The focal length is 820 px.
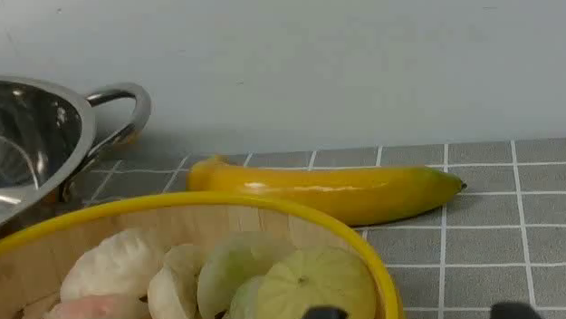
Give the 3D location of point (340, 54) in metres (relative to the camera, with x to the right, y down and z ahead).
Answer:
(0.040, -0.073, 0.574)

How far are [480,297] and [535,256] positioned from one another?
0.160 ft

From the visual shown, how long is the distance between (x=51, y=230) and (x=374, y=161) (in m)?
0.256

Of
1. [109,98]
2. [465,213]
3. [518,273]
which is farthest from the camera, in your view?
[109,98]

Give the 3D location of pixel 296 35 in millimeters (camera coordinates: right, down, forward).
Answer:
(9, -86, 572)

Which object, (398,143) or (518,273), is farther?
(398,143)

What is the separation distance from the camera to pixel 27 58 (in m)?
0.611

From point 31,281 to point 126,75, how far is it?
0.241 metres

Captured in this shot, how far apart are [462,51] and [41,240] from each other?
0.306m

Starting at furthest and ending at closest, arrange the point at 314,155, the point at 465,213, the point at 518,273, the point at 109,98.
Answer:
the point at 314,155
the point at 109,98
the point at 465,213
the point at 518,273

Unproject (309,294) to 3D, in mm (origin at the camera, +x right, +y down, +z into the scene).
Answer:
(10, 53, 326)

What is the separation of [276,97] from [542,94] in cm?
19.1

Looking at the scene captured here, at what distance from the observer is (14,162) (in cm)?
56.9

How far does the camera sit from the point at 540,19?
53.9cm

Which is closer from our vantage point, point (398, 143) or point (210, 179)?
point (210, 179)

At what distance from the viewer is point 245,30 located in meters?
0.575

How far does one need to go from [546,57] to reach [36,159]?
34.6 cm

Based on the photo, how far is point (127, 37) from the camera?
591 mm

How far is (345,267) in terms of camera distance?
1.087 feet

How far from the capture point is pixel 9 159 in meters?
0.570

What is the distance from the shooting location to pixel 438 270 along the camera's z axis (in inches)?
17.77

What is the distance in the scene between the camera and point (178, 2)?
57.2 cm

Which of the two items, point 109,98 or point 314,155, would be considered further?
point 314,155
